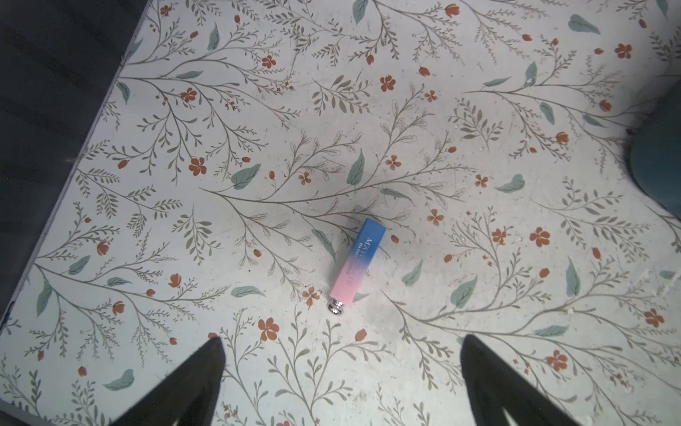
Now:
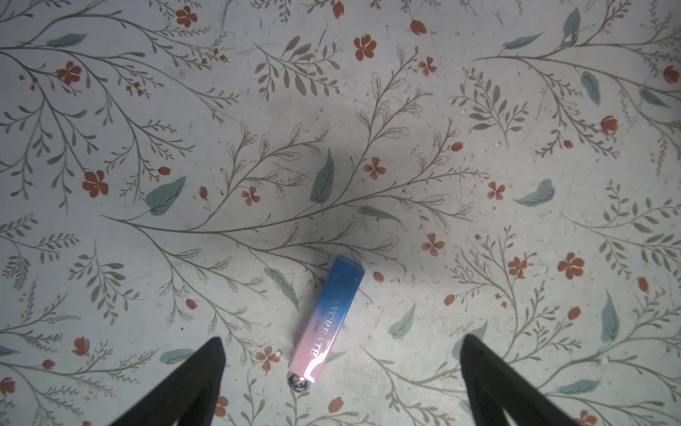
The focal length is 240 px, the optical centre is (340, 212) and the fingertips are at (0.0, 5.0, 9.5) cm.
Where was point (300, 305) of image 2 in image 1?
[336, 257]
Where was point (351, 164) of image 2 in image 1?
[376, 159]
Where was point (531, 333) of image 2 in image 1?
[511, 286]
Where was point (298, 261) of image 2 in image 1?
[336, 225]
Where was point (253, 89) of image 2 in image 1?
[310, 108]
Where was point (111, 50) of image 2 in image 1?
[217, 81]
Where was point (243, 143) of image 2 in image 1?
[301, 143]
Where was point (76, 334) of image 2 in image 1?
[172, 271]
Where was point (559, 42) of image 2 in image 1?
[523, 83]
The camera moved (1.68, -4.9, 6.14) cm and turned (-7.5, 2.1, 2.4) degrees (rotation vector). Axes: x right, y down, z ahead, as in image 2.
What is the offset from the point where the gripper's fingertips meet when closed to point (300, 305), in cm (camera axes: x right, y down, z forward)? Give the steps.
Match in image 1: (336, 257)
Lens distortion: small
Corrected for the turn = (336, 257) rotated by (7.5, -2.1, -2.4) degrees = (329, 225)
Parallax in y = 225 - 305 = -80 px
Pixels from centre = 225 - 212 = 13 px
Depth = (focal length × move down - pixels from centre × move ahead) / parallax = (240 × (-4.9) - 13 × 6.14) / (-80) = (-1176 - 79.82) / (-80) = -1255.82 / (-80) = 15.7 cm
Right of the camera ≈ -2.6 cm
Down from the camera ≈ 5.7 cm
From the fingertips = (right, down, depth) - fingertips = (-2.6, 5.7, 15.7) - (0.0, 5.0, 9.5) = (-2.6, 0.7, 6.2) cm
Would the fingertips close on that exact spot? no
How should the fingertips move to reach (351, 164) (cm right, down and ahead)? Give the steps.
Match in image 1: (376, 159)
Lens distortion: small
Corrected for the turn = (376, 159) rotated by (7.5, -2.1, -2.4) degrees = (365, 124)
Parallax in y = 124 - 164 = -40 px
Pixels from centre = 124 - 212 = -88 px
Depth = (focal length × move down - pixels from centre × move ahead) / parallax = (240 × (-4.9) - (-88) × 6.14) / (-40) = (-1176 - (-540.32)) / (-40) = -635.68 / (-40) = 15.9 cm
Right of the camera ≈ 0.8 cm
Down from the camera ≈ -3.0 cm
From the fingertips = (right, down, depth) - fingertips = (0.8, -3.0, 15.9) - (0.0, 5.0, 9.5) = (0.8, -8.0, 6.4) cm
Would the fingertips close on that exact spot? no
